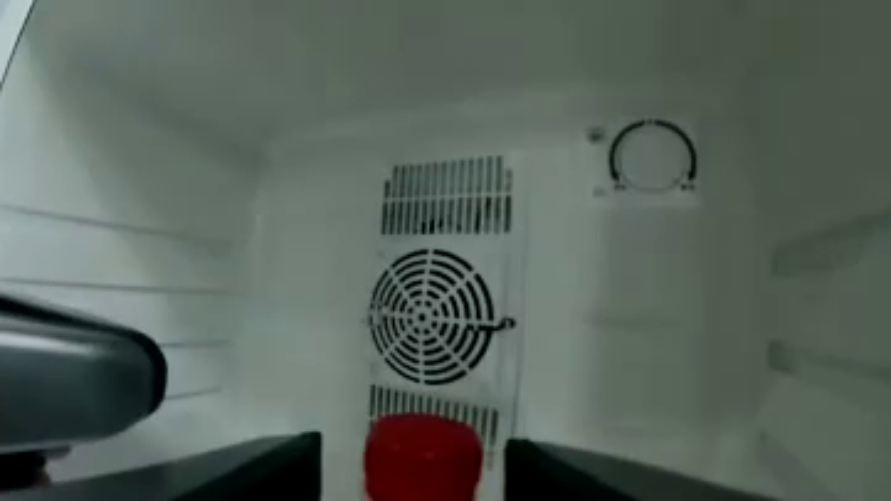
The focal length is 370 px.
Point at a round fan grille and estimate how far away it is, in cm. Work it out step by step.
Pixel: (430, 317)
Edges: (385, 270), (478, 363)
Span in pixels = √((478 − 385)² + (363 − 270)²) = 132 px
Physical span ≈ 7.7 cm
Depth = focal length × physical span ÷ span in pixels = 370 × 7.7 ÷ 132 = 21.6 cm
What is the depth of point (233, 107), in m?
0.231
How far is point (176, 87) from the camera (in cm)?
20.3
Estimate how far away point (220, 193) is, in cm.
27.4
